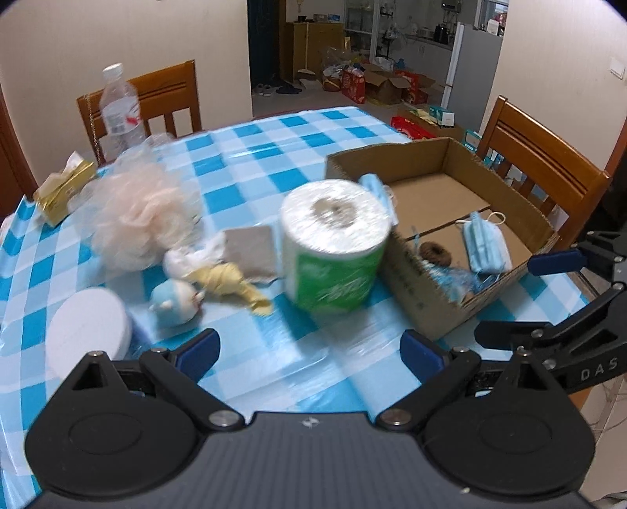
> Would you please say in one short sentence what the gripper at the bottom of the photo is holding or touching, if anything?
The gripper doesn't appear to be holding anything.
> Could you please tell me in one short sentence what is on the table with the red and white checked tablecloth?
The checked tablecloth is actually blue and white, and on it are a cardboard box, a plastic-wrapped roll, a bath puff, a bottle and other small items.
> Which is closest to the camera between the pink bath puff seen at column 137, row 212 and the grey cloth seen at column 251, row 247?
the pink bath puff
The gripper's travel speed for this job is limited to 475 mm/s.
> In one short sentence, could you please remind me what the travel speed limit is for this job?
The travel speed limit for this job is 475 mm/s.
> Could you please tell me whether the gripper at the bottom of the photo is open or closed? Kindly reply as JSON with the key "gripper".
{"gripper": "open"}
